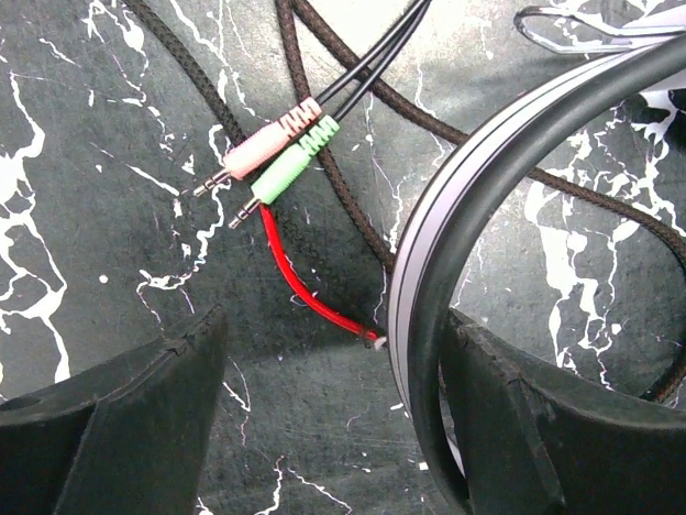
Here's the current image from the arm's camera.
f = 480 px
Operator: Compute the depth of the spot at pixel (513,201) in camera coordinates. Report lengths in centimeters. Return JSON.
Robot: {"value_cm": 17.3}
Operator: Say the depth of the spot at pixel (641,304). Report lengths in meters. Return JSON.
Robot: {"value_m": 0.191}
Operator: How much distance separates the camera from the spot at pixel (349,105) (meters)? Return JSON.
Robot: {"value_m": 0.155}
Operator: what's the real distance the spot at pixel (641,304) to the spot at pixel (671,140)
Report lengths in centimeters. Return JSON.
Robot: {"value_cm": 6.4}
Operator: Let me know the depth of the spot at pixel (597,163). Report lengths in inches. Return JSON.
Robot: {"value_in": 6.7}
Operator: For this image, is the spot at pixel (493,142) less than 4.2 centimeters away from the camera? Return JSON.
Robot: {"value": false}
